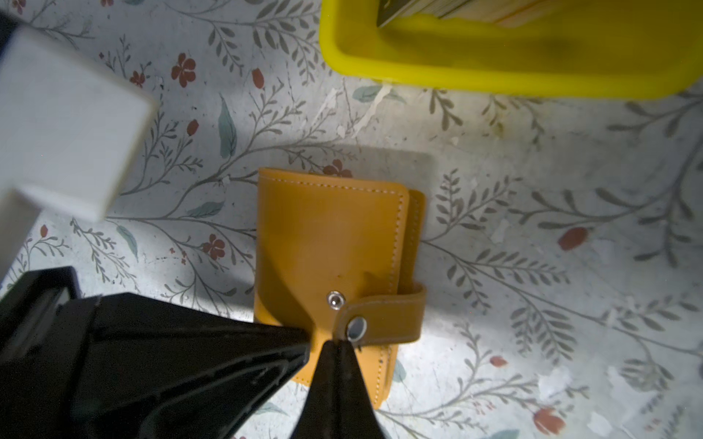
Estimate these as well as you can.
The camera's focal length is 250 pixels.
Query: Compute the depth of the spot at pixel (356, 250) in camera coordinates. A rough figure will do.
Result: ~11 cm
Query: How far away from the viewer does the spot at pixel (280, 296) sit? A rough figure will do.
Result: ~12 cm
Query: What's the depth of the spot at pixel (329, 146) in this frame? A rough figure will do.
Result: ~12 cm
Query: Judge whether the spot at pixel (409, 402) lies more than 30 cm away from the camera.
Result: nope
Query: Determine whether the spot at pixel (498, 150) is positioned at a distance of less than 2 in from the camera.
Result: nope
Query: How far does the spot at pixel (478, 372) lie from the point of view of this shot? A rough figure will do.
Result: ~12 cm
